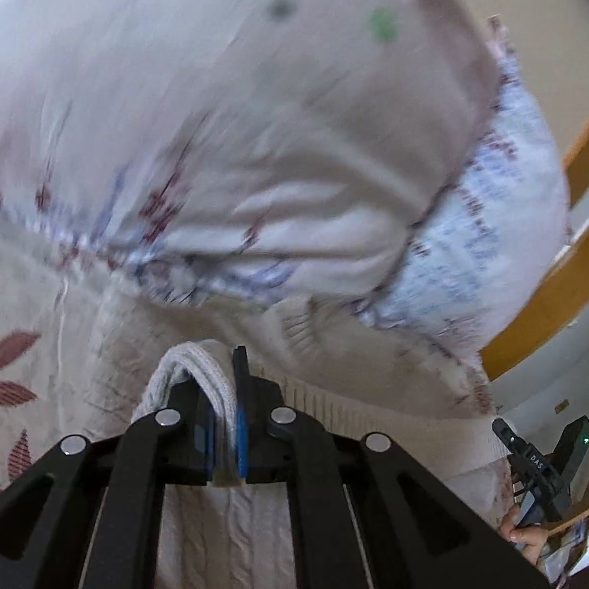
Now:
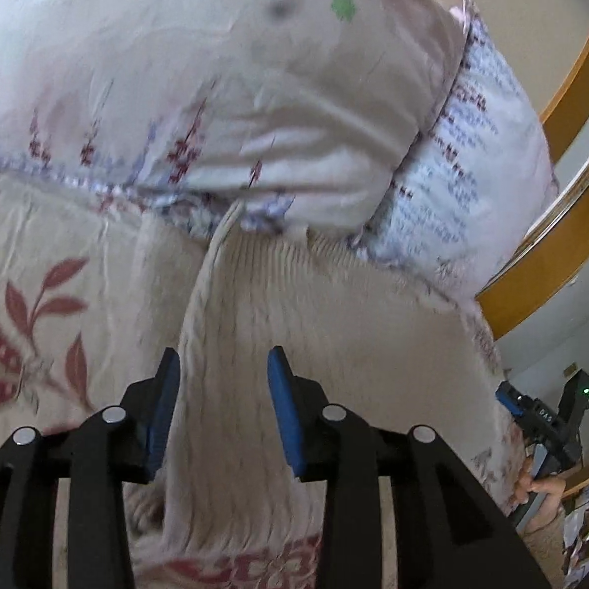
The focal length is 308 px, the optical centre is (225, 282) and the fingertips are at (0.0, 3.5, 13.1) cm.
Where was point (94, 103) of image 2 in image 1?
[46, 135]
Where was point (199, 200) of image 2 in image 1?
[181, 259]
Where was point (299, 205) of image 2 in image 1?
[303, 273]
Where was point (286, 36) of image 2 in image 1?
[305, 60]
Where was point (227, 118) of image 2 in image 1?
[219, 165]
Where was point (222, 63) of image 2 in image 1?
[216, 92]
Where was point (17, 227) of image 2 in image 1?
out of view
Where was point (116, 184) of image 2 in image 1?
[82, 233]
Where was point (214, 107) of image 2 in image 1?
[202, 151]
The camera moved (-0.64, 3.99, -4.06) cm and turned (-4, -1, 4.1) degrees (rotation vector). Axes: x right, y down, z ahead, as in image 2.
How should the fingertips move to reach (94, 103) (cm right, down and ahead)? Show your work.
Match in image 1: (46, 135)
Lens distortion: too large to triangulate
Estimated depth ≈ 15.2 cm
Right of the camera ≈ -8.0 cm
Down from the camera ≈ -10.9 cm
Offset = (right, down, depth) - fingertips = (-8.0, -10.9, 15.2) - (0.0, 3.5, 13.1) = (-8.0, -14.4, 2.1) cm
Between the fingers? no
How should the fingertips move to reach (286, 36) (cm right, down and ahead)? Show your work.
Match in image 1: (305, 60)
Lens distortion: too large to triangulate
Estimated depth ≈ 14.2 cm
Right of the camera ≈ 3.8 cm
Down from the camera ≈ -15.2 cm
Offset = (right, down, depth) - fingertips = (3.8, -15.2, 14.2) - (0.0, 3.5, 13.1) = (3.8, -18.7, 1.1) cm
Between the fingers? no
